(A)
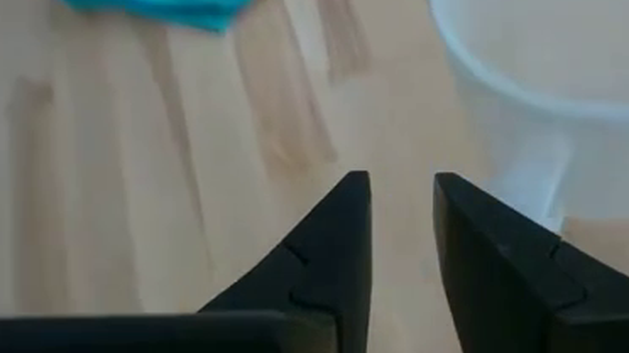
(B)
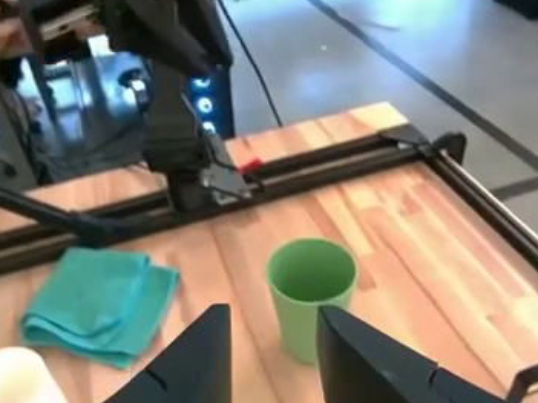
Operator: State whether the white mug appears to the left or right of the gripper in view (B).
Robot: Left
